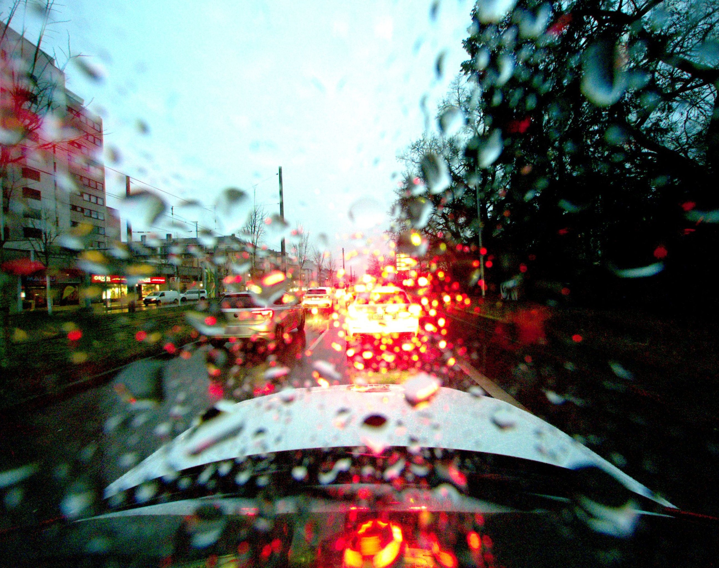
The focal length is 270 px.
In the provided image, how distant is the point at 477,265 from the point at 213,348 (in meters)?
12.9

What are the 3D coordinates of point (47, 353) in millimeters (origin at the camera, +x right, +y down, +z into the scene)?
(-7110, 1572, 6026)

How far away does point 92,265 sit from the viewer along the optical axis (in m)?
35.8

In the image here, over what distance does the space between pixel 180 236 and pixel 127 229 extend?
5.05m

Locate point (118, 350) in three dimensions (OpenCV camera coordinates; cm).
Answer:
(-548, 151, 598)

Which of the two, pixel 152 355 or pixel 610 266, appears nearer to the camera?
pixel 152 355

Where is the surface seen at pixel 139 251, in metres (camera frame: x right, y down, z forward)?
(-26.20, -3.53, 31.27)

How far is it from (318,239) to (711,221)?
103ft

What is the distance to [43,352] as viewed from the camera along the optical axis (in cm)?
610

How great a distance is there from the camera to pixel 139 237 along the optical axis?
31264mm

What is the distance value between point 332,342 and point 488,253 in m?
10.2

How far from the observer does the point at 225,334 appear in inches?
244

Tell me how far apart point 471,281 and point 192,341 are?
14656 mm

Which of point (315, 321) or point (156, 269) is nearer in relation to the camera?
point (315, 321)

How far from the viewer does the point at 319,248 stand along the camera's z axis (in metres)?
34.5

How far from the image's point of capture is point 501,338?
7261 millimetres

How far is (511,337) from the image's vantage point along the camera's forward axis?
22.7 ft

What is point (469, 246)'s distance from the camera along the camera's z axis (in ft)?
47.1

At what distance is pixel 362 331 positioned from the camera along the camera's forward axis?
6.17 m

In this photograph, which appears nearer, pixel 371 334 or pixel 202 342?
pixel 371 334

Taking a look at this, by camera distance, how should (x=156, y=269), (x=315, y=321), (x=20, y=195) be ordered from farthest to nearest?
(x=156, y=269) → (x=315, y=321) → (x=20, y=195)

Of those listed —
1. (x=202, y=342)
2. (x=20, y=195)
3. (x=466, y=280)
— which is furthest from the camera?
(x=466, y=280)

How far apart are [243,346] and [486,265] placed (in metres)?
12.0
